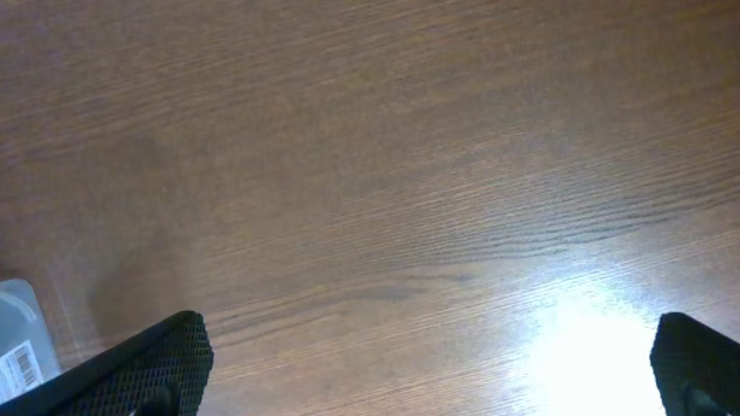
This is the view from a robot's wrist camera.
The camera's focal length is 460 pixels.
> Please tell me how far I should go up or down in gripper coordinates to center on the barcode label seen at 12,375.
down 17.6 cm
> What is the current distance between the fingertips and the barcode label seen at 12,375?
approx. 35.3 cm
